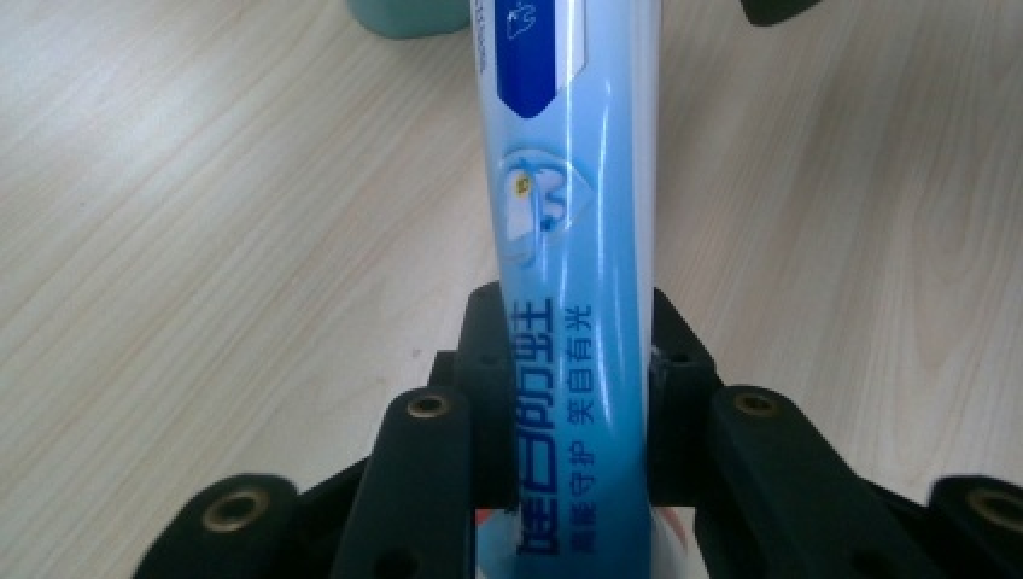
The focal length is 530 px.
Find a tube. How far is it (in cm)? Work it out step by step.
Location: (580, 242)
Edges: (503, 289), (650, 289)
Span in the image = 650 - 503 = 147 px
Real span ≈ 2.2 cm
Depth = focal length * real span / span in the image = 530 * 2.2 / 147 = 7.9 cm
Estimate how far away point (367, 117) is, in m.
0.231
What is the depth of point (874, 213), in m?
0.212
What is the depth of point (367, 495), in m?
0.058
